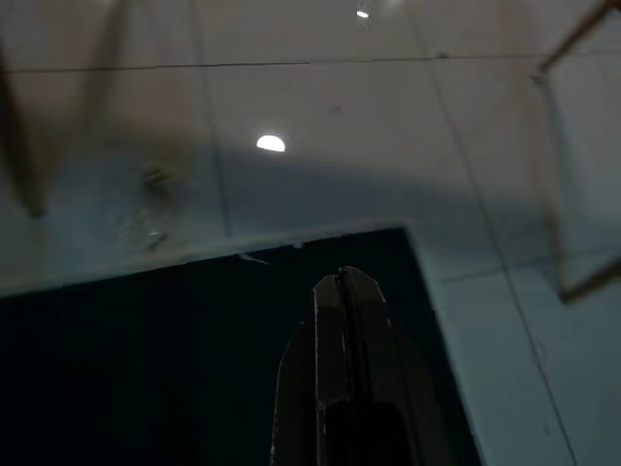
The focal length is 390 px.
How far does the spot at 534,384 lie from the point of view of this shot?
0.896 metres

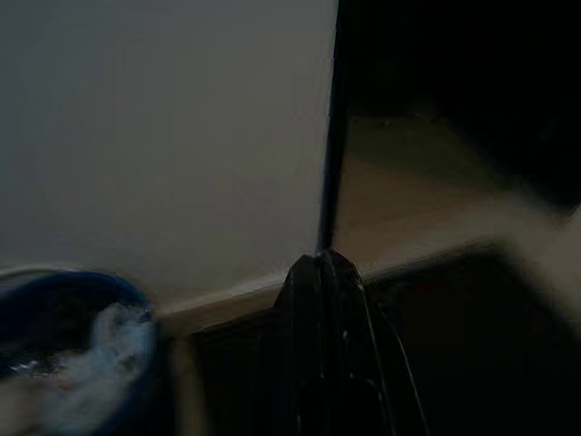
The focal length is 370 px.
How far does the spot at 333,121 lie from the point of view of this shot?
0.631 metres

